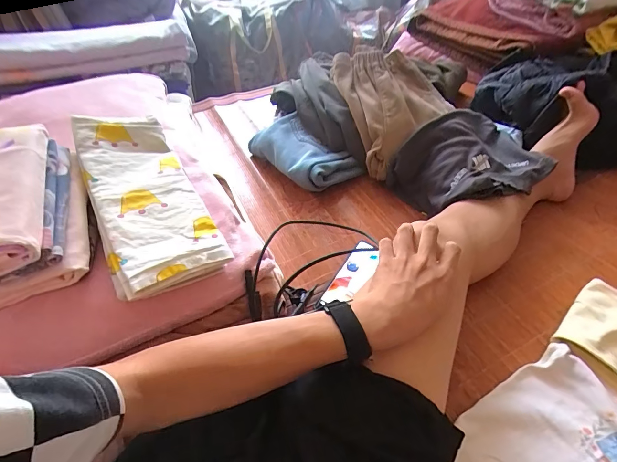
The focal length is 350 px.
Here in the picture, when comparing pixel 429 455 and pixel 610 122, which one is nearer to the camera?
pixel 429 455

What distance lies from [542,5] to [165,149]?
1.067 m

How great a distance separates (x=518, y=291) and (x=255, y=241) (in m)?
0.444

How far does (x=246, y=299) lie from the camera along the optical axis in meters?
0.496

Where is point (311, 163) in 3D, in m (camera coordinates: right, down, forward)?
(0.005, -0.139, 0.716)

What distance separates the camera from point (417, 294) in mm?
375

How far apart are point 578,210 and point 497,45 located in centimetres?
55.9

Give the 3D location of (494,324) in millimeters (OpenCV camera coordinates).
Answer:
(286, 144, 540)

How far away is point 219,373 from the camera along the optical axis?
1.029 feet

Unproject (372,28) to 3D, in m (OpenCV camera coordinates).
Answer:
(0.428, -1.362, 2.347)

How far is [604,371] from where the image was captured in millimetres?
470

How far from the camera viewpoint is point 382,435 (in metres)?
0.343

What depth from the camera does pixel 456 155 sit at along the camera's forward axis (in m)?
0.688

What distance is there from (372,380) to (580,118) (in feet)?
2.354

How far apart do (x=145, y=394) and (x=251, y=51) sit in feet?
6.208

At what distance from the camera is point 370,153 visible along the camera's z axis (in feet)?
2.399

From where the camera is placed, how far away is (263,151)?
2.693ft

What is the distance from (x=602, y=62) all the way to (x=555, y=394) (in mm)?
814

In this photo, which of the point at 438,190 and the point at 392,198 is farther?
the point at 392,198

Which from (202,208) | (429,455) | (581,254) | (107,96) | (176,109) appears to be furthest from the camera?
(176,109)

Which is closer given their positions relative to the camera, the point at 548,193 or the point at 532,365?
the point at 532,365

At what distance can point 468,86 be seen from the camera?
1.041 m

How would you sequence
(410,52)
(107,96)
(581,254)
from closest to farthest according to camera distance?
(581,254)
(107,96)
(410,52)
